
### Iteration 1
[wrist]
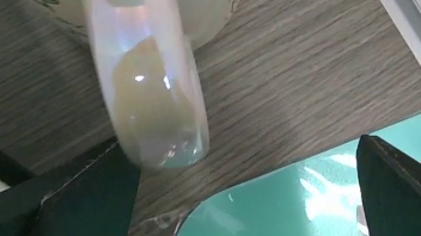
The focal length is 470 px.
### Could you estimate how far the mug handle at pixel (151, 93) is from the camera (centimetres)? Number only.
10.3


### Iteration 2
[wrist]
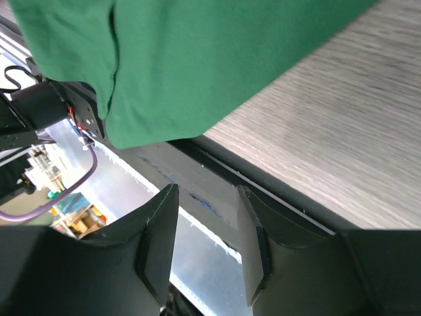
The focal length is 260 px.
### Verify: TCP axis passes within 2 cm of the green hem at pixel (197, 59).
Nope


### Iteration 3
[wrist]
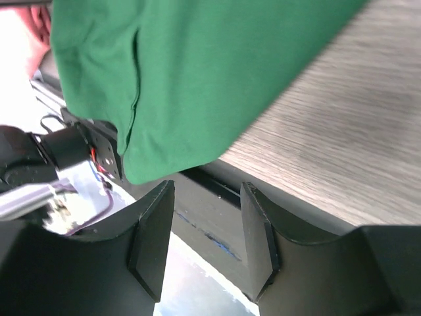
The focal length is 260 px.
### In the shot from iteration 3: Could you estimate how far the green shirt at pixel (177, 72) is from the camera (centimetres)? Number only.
18.2

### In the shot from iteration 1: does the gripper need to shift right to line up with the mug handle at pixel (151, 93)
Nope

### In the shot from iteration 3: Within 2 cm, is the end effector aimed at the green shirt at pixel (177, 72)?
Nope

